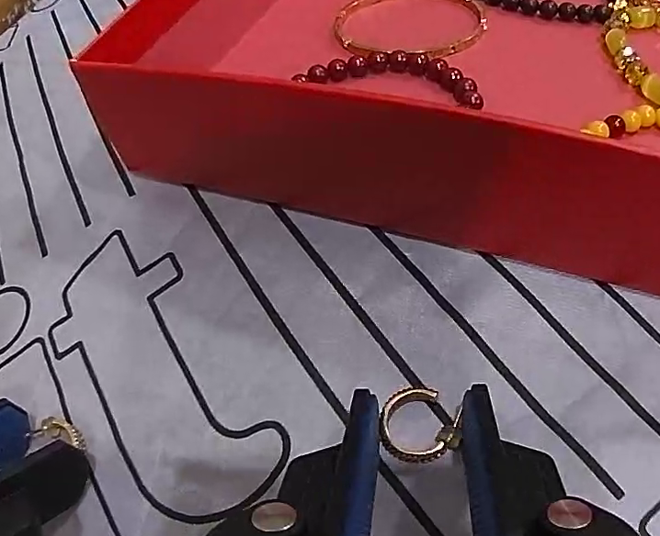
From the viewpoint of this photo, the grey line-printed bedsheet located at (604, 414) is 4.7 inches away.
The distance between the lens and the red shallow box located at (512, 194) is 4.9 inches.
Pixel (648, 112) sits 6.4 inches from the camera.
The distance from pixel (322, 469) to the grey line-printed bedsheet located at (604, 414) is 2.8 inches.
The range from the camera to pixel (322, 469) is 3.7 inches.
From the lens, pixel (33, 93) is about 9.4 inches away.
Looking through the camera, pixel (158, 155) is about 6.8 inches away.
